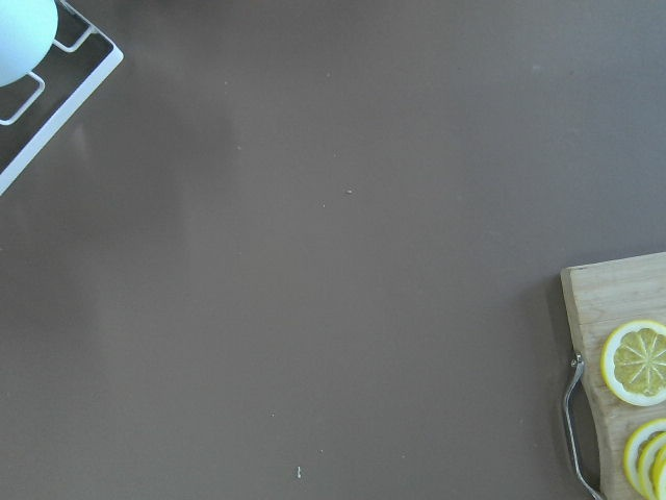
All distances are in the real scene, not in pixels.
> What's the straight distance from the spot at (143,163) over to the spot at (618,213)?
36.3 cm
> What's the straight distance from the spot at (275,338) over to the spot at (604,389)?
23.5 cm
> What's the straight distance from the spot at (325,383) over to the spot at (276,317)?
6.0 cm
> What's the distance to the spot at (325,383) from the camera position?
35.4 cm
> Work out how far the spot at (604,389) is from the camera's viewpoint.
33.7 cm
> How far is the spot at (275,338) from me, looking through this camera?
35.7 cm
